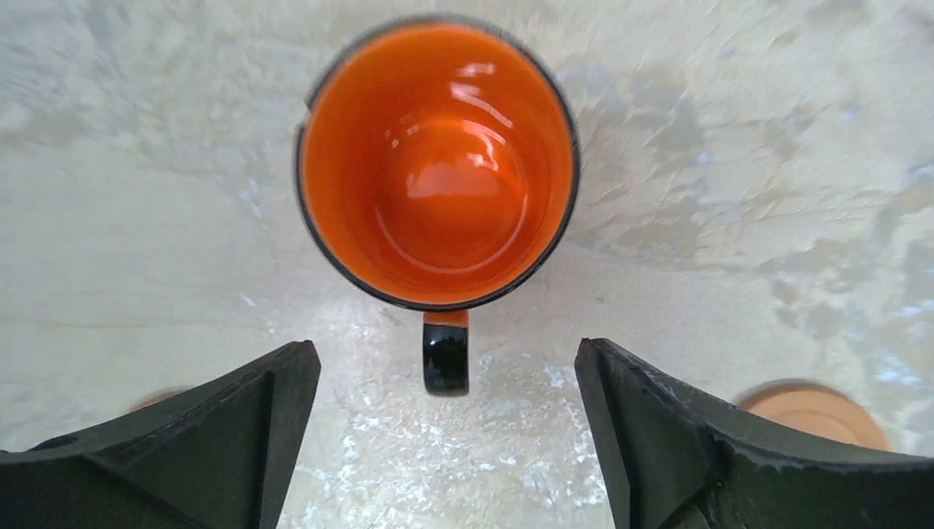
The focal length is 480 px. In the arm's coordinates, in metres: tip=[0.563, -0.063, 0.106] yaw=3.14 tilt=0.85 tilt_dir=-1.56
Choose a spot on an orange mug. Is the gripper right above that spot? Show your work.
Orange mug: pixel (438, 153)
Going straight down, the gripper lands at: (450, 346)
Error right in the picture: about -0.010 m
Error up in the picture: about 0.081 m
Picture right, in the arm's axes = (cos(yaw), sin(yaw)) = (cos(3.14), sin(3.14)) = (-1.000, 0.002)
Picture up, in the arm's axes = (-sin(yaw), cos(yaw)) = (-0.002, -1.000)
Move = error right * picture right + error up * picture up = -0.010 * (-1.000, 0.002) + 0.081 * (-0.002, -1.000) = (0.010, -0.081) m
Goal = tip + move = (0.563, -0.063) + (0.010, -0.081) = (0.573, -0.144) m
Distance to move = sqrt(0.010^2 + (-0.081)^2) = 0.082 m
Lined up (within 0.02 m)? 0.082 >= 0.02, so no
